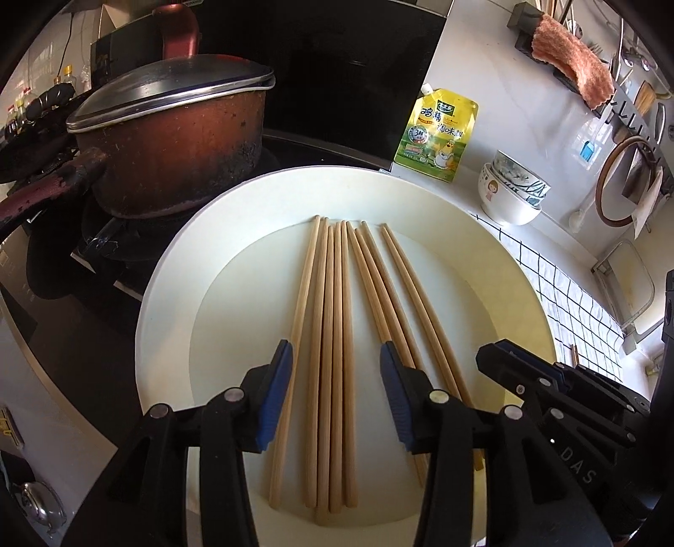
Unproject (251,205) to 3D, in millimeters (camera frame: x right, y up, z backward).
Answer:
(-65, 59, -184)

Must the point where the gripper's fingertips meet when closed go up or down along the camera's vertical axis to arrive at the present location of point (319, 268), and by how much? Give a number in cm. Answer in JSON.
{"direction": "up", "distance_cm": 4.6}

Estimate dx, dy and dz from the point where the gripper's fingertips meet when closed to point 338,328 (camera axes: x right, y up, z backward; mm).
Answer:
(2, 2, -48)

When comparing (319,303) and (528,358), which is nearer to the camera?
(528,358)

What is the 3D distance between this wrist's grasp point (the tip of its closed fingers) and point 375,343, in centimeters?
5.9

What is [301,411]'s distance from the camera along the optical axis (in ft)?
0.47

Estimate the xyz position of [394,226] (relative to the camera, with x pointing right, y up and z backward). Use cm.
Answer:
(5.9, 5.8, -25.6)

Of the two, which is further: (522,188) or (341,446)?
(522,188)

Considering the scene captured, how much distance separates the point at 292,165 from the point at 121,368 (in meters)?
0.34

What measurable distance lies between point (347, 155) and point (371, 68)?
161 mm

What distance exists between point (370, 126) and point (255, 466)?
450 mm

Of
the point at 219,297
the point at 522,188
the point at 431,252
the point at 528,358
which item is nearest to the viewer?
the point at 528,358

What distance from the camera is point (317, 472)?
0.390ft

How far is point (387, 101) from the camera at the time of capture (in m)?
0.32

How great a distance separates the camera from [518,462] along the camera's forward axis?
0.04 meters

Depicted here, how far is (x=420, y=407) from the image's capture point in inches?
2.95

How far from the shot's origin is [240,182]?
191mm

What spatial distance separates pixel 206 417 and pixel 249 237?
0.536 ft

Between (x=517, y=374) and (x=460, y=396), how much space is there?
68 millimetres

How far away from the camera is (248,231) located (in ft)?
0.65

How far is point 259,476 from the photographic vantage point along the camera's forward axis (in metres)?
0.11

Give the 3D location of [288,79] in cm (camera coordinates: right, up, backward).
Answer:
(-7.9, 33.4, -32.2)

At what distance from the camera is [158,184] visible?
13.6 centimetres

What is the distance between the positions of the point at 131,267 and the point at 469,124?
0.54 meters

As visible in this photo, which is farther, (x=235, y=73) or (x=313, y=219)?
(x=313, y=219)

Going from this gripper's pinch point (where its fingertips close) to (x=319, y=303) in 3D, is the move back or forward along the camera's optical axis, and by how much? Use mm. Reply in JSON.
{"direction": "forward", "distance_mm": 55}

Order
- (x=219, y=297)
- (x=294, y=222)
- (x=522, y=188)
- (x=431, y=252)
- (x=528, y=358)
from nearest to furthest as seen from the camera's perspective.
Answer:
(x=528, y=358) < (x=219, y=297) < (x=294, y=222) < (x=431, y=252) < (x=522, y=188)
